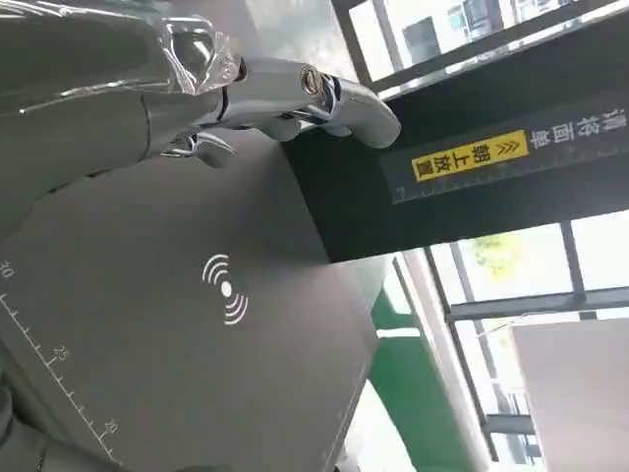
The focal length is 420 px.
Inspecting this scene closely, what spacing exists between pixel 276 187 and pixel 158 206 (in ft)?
0.507

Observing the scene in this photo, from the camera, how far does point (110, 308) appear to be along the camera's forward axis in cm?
23.0

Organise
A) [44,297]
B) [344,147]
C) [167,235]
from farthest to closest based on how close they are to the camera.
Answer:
[344,147]
[167,235]
[44,297]

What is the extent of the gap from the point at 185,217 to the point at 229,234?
0.048 metres

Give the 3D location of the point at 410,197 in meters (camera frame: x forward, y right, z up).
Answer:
(0.412, 0.092, 0.037)

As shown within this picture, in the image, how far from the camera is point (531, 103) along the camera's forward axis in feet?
1.110

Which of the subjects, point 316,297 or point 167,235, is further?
point 316,297

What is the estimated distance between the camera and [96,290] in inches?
8.86

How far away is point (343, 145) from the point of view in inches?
16.46

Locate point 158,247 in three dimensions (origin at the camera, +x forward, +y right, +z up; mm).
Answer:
(277, -105, -8)

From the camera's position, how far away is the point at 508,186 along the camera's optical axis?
1.212ft

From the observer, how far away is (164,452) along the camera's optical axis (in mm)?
234

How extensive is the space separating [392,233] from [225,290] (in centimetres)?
19.1

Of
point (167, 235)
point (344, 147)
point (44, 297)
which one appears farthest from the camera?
point (344, 147)

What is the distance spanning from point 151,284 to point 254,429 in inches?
5.46

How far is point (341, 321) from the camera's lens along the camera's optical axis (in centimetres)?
48.1

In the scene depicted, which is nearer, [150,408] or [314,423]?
[150,408]

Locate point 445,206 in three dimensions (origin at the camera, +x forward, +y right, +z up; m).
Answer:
(0.402, 0.122, 0.027)

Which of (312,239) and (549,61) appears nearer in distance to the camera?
(549,61)

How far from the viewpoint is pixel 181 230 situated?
11.85 inches

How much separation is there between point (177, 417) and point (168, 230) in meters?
0.122

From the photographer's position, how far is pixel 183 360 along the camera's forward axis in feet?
0.885

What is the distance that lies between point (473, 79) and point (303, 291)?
24.4cm
